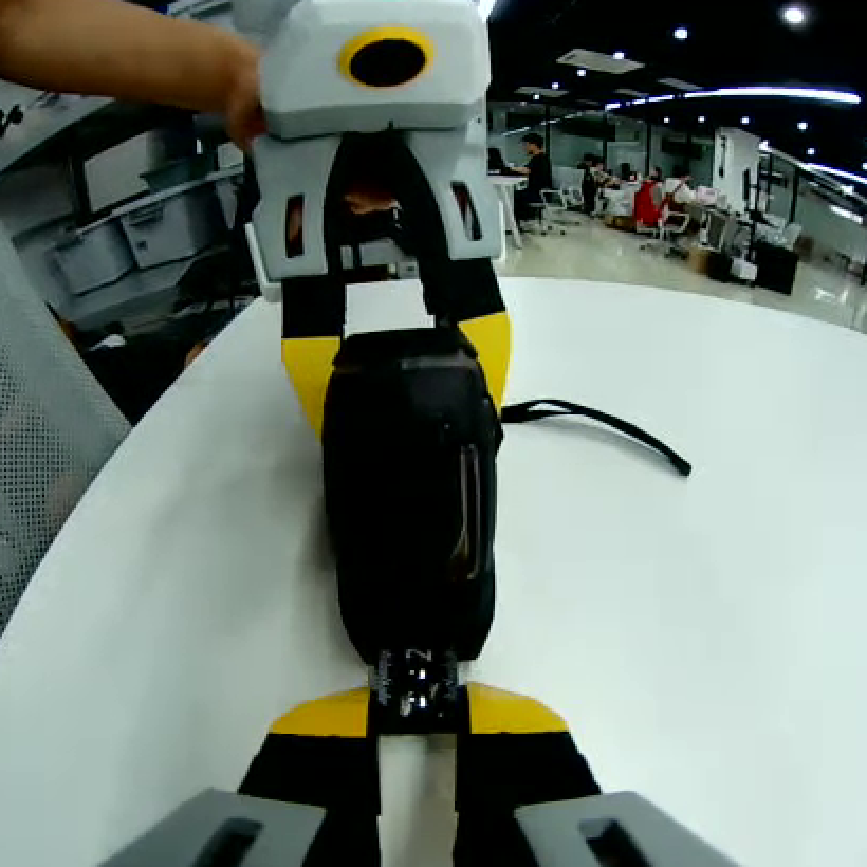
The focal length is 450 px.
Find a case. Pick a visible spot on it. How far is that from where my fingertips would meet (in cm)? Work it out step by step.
Where the fingertips would meet: at (437, 683), depth ~ 12.5 cm
Case: at (404, 495), depth ~ 10.2 cm
Ahead = object depth - fingertip depth = 10.2 - 12.5 = -2.3 cm
Right of the fingertips ~ -0.8 cm
Down from the fingertips ~ -5.8 cm
Total distance = sqrt(ahead**2 + right**2 + down**2) = sqrt((-2.3)**2 + (-0.8)**2 + (-5.8)**2) = 6.3 cm
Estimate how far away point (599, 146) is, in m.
4.185
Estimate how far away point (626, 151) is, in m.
4.118
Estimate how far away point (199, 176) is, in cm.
97.7
